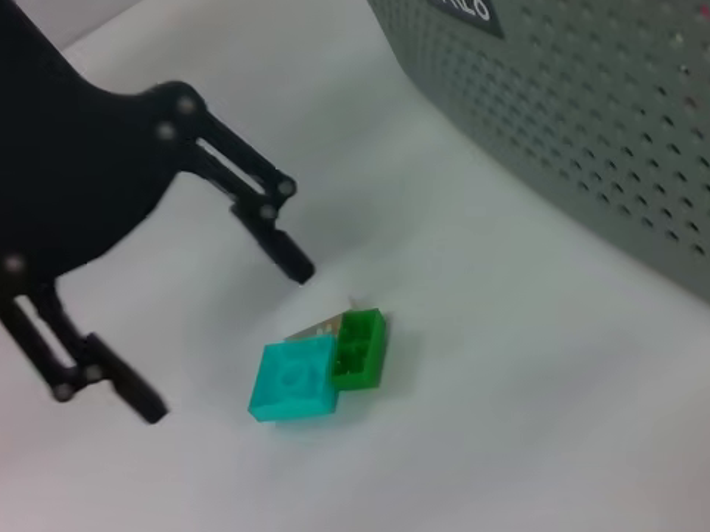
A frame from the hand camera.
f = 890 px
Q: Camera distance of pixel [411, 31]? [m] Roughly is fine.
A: From the viewpoint of this photo, pixel [411, 31] is 0.38 m away.
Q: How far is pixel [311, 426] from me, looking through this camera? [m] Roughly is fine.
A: Pixel [311, 426] has a depth from the camera of 0.34 m.
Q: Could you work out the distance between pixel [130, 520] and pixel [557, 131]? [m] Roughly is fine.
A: The distance separating pixel [130, 520] and pixel [557, 131] is roughly 0.22 m.
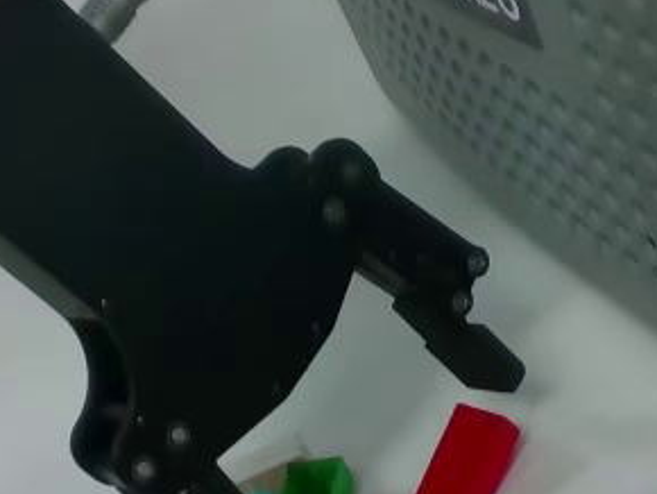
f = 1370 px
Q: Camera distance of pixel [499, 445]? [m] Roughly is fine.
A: From the viewpoint of this photo, pixel [499, 445] is 0.33 m away.
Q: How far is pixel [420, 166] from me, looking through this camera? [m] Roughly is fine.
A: Pixel [420, 166] has a depth from the camera of 0.44 m.
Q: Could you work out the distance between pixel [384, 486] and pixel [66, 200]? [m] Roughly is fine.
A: The distance separating pixel [384, 486] and pixel [66, 200] is roughly 0.14 m.
